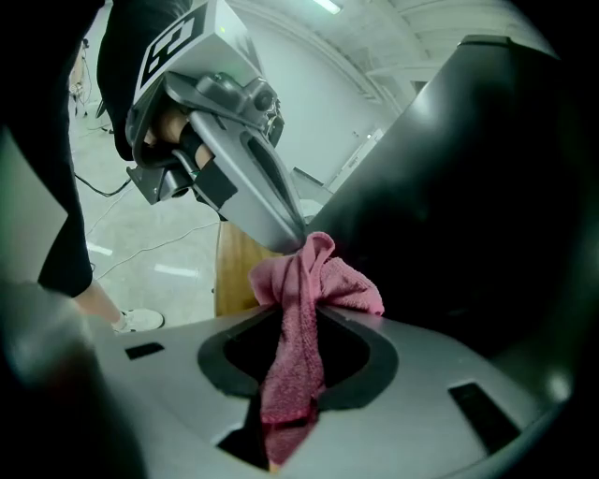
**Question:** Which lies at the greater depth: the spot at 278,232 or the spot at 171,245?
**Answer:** The spot at 171,245

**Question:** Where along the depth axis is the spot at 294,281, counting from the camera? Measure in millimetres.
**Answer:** ~106 millimeters

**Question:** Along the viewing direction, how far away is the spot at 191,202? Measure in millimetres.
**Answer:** ~1215 millimeters

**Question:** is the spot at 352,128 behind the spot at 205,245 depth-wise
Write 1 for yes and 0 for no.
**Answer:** 1

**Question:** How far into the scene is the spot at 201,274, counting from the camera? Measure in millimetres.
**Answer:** ~914 millimeters

